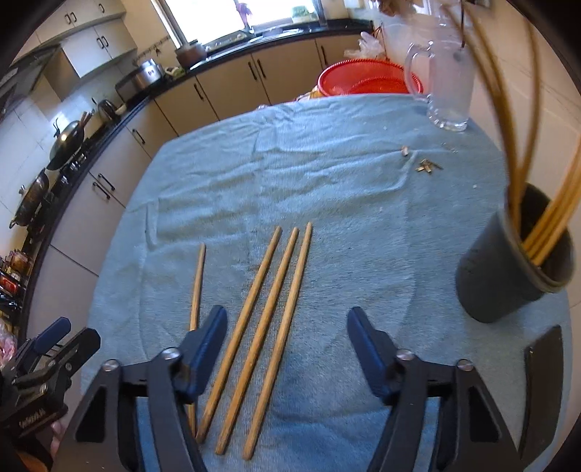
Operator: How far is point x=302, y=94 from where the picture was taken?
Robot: about 111.2 centimetres
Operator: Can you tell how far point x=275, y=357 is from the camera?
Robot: about 16.9 centimetres
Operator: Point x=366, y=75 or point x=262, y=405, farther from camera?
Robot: point x=366, y=75
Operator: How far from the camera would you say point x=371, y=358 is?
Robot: about 7.7 centimetres
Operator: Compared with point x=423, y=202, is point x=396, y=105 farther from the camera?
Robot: yes
